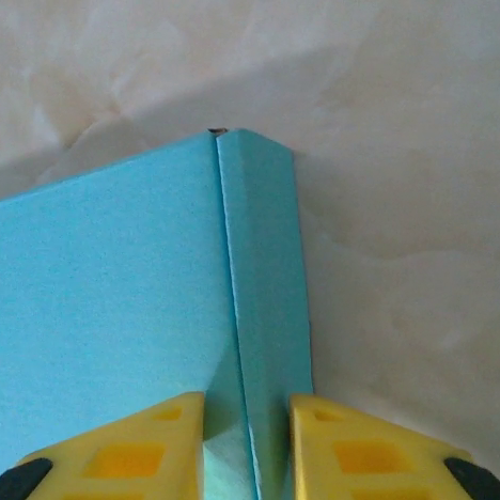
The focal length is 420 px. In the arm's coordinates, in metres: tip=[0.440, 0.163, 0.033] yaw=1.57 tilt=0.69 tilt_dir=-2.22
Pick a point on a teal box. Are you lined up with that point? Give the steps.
Teal box: at (108, 292)
Going straight down, the gripper lands at: (249, 415)
Error right in the image ≈ -0.037 m
Error up in the image ≈ 0.026 m
Image right, in the arm's axes = (cos(yaw), sin(yaw)) = (cos(1.57), sin(1.57)) = (0.001, 1.000)
Image up, in the arm's axes = (-sin(yaw), cos(yaw)) = (-1.000, 0.001)
Move = error right × image right + error up × image up = -0.037 × (0.001, 1.000) + 0.026 × (-1.000, 0.001) = (-0.026, -0.037) m
New position = tip + move = (0.440, 0.163) + (-0.026, -0.037) = (0.414, 0.126) m
Distance to move = √((-0.026)² + (-0.037)²) = 0.045 m
Lined up (within 0.02 m)? 0.045 ≥ 0.02, so no
